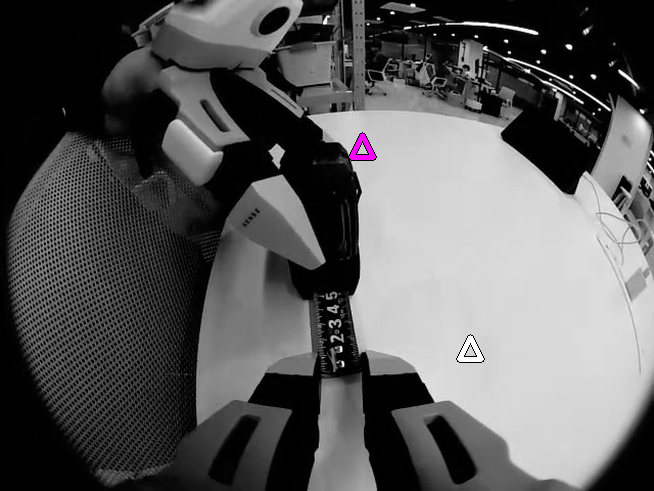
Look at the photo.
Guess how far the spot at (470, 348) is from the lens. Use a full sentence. The camera sees the spot at (470, 348) at a depth of 4.7 inches.
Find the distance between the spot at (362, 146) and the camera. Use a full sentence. From the viewpoint of this photo, the spot at (362, 146) is 11.6 inches away.
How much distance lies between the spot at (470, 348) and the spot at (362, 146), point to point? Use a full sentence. A straight line from the spot at (470, 348) to the spot at (362, 146) would be 11.3 inches long.
